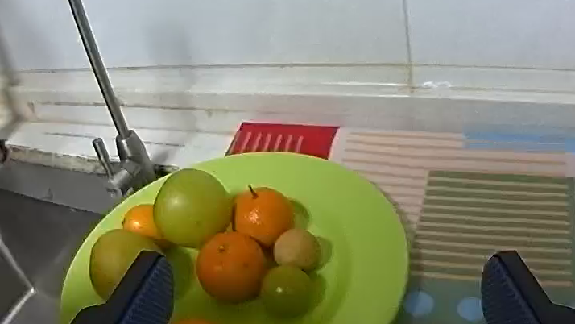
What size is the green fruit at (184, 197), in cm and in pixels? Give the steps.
True size ~ 4.4 cm
Edge pixels: (169, 175), (210, 236)
Apparent size = sqrt((210 - 169)**2 + (236 - 175)**2) = 73 px
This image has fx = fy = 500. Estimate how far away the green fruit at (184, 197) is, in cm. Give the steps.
Distance = focal length * true size / apparent size = 500 * 4.4 / 73 = 30.1 cm
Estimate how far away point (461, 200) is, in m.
0.32
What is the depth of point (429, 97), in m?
0.37
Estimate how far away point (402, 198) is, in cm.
33.5
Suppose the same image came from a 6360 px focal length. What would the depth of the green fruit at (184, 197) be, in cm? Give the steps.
Distance = focal length * true size / apparent size = 6360 * 4.4 / 73 = 383.3 cm
